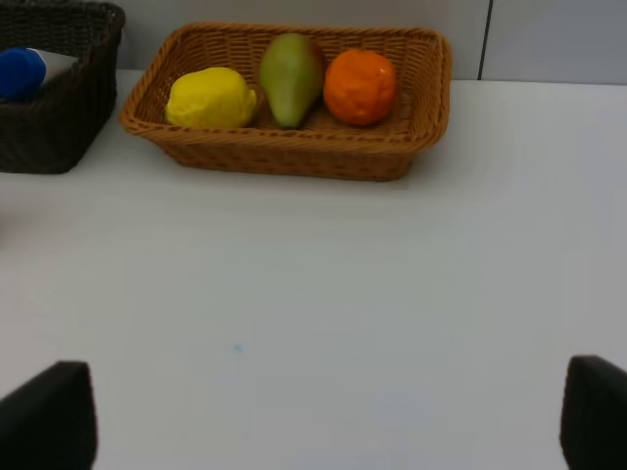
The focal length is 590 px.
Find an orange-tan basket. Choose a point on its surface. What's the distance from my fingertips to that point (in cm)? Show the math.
Where the fingertips would meet: pixel (334, 389), depth ≈ 12.0 cm
Orange-tan basket: pixel (284, 153), depth ≈ 53.9 cm
Forward = object depth − fingertip depth = 53.9 − 12.0 = 41.9 cm
Right of the fingertips ≈ -2.9 cm
Down from the fingertips ≈ -10.8 cm
Straight-line distance = √(forward² + right² + down²) = √(41.9² + (-2.9)² + (-10.8)²) = 43.4 cm
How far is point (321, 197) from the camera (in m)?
0.556
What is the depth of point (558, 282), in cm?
46.7
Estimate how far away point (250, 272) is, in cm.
49.8
